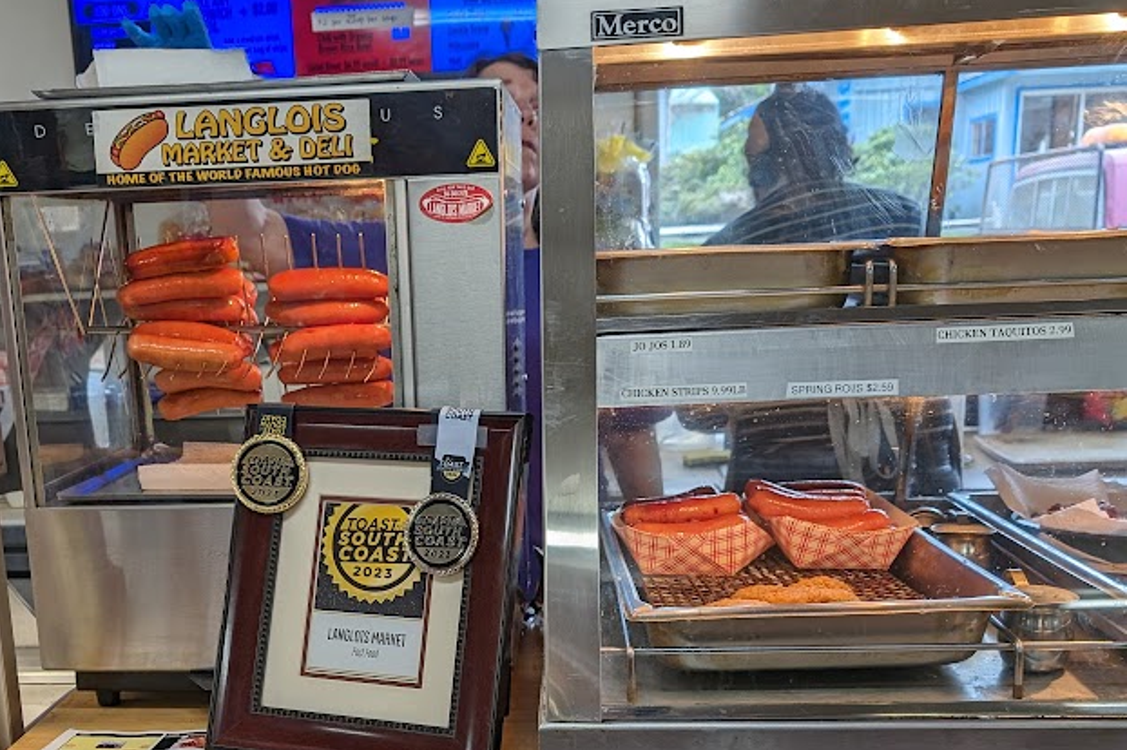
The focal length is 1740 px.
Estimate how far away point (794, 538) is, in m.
1.70
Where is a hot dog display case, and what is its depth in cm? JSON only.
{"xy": [231, 316], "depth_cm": 200.3}
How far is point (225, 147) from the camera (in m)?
1.82
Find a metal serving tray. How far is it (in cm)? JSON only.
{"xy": [823, 631], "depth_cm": 162.5}
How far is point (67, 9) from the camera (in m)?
3.46
